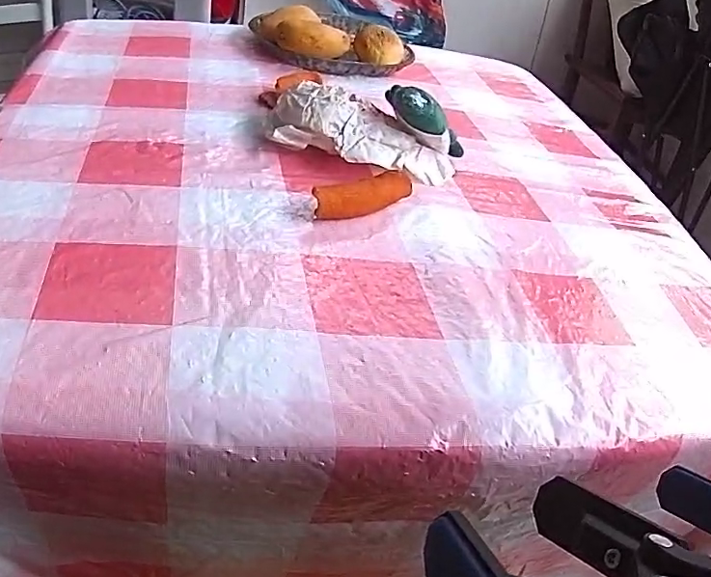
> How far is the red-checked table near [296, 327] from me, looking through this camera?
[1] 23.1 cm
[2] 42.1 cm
1
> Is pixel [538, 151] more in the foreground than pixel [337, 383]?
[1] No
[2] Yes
1
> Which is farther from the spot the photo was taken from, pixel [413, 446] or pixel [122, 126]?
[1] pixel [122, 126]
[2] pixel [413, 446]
1
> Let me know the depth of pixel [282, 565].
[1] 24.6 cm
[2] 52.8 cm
1
